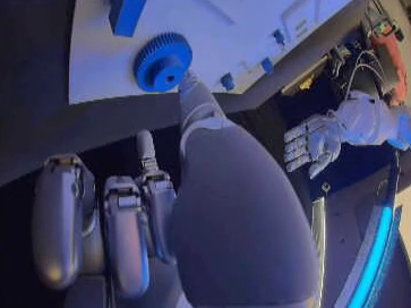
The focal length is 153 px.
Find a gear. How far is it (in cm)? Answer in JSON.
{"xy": [162, 62], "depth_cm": 12.4}
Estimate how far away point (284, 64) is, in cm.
33.4
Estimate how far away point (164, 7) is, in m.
0.090
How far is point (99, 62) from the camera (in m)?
0.102
